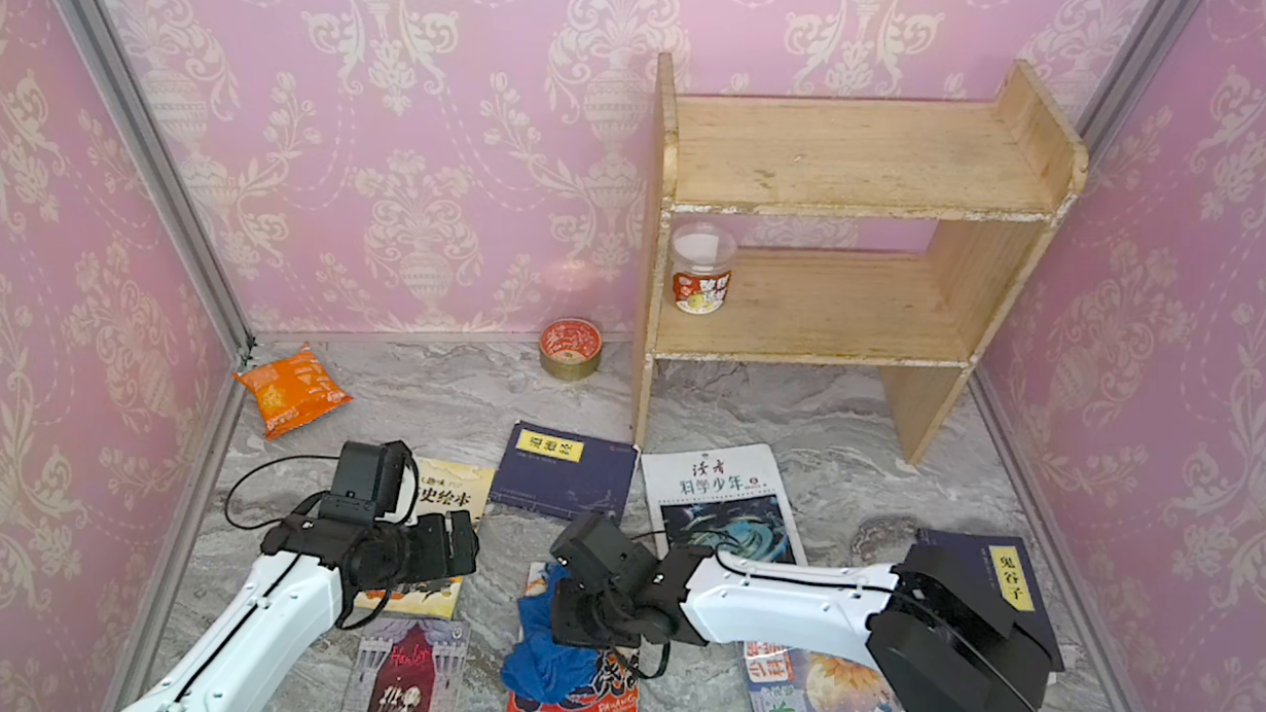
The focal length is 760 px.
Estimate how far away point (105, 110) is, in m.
0.93
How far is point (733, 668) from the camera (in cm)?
88.5
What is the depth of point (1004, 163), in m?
0.81
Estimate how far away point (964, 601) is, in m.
0.50
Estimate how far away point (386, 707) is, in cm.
85.7
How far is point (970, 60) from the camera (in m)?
0.93
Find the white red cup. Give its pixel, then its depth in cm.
(703, 255), 94.5 cm
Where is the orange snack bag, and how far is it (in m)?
(292, 394), 1.112 m
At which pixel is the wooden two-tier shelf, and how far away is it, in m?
(990, 177), 0.788 m
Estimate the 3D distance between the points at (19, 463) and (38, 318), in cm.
15.4
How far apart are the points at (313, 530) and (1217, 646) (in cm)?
94.2
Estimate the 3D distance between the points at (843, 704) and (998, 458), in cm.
46.9
